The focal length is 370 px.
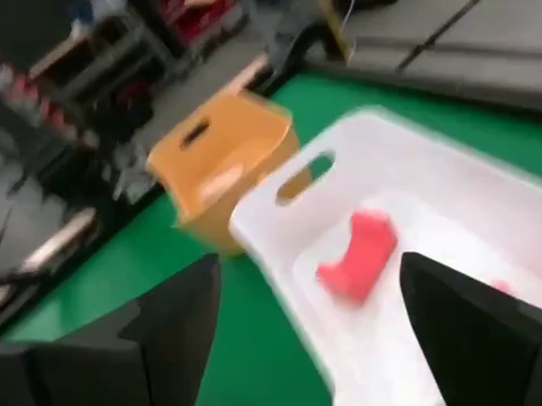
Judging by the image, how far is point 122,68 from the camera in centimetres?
332.2

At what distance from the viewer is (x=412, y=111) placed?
0.383m

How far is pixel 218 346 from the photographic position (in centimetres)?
31.0

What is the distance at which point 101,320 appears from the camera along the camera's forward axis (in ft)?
0.214

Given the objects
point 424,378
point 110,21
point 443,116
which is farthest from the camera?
point 110,21

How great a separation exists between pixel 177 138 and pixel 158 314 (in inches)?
16.43

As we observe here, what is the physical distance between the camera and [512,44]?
163.1cm

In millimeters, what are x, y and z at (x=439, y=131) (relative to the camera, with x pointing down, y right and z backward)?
(-68, 160, -346)

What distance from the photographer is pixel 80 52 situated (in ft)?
10.363

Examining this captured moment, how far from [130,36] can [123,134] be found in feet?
2.774

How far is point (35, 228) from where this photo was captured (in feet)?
10.424

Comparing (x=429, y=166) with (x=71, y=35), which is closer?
(x=429, y=166)

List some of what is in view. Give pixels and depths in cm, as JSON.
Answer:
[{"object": "pink-salmon block", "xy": [357, 257], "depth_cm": 26.7}]

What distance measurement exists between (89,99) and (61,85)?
0.820 ft

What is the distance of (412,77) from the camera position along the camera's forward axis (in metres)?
0.393

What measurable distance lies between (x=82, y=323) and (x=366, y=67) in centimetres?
46.4

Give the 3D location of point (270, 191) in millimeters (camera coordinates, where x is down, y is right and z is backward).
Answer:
(-9, 0, -283)

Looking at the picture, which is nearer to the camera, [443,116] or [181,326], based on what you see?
[181,326]
